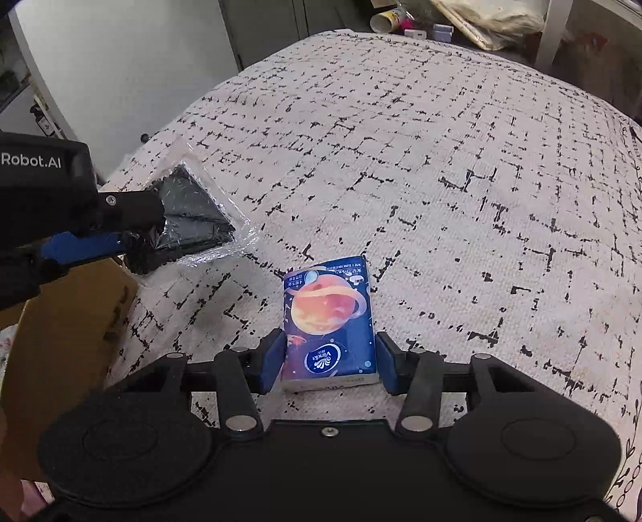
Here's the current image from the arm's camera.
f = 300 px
After mirroring the image top-to-bottom, is the box at pixel column 90, row 319 on the right or left side?
Answer:
left
If you covered the left half of this photo with your hand, would most of the box at pixel column 90, row 319 still be visible?
Answer:
no
